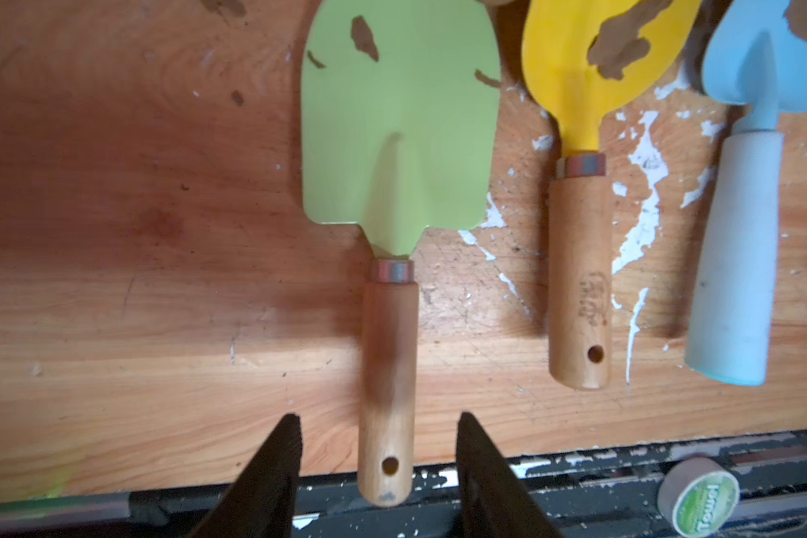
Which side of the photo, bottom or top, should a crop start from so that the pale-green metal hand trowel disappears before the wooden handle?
top
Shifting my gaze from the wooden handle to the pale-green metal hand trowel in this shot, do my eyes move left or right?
left
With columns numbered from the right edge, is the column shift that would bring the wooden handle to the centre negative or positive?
positive
